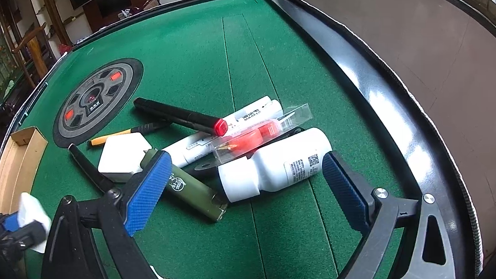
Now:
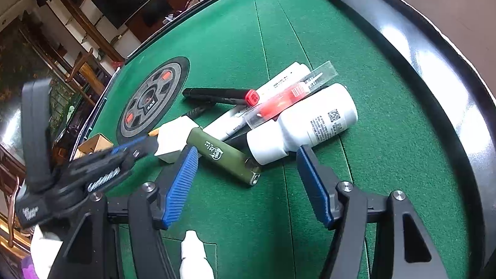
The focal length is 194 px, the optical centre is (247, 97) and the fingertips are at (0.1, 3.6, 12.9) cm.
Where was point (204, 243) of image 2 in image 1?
out of view
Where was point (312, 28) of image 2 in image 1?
[282, 62]
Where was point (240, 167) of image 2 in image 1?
[207, 202]
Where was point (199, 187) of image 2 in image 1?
[152, 217]
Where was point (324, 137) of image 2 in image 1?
[300, 179]
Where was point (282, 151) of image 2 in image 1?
[256, 189]
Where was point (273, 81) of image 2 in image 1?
[243, 113]
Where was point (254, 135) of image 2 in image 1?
[227, 169]
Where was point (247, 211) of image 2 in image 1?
[211, 248]
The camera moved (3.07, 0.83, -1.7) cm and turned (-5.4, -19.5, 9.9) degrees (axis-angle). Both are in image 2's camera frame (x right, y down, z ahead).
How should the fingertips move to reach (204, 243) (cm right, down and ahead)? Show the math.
Same point in image 1: out of view, so can't triangulate
Depth ≈ 12.6 cm
Right of the camera ≈ -3.6 cm
Down from the camera ≈ 12.4 cm
Offset = (right, down, depth) - fingertips = (-3.6, 12.4, 12.6) - (0.1, 3.6, 12.9) = (-3.7, 8.8, -0.3) cm
Between the fingers? no
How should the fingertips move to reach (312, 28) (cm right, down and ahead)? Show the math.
Same point in image 1: (282, 62)
Lens distortion: too large to triangulate
Depth ≈ 23.6 cm
Right of the camera ≈ 8.8 cm
Down from the camera ≈ -9.2 cm
Offset = (right, down, depth) - fingertips = (8.8, -9.2, 23.6) - (0.1, 3.6, 12.9) = (8.7, -12.8, 10.7) cm
Between the fingers? no
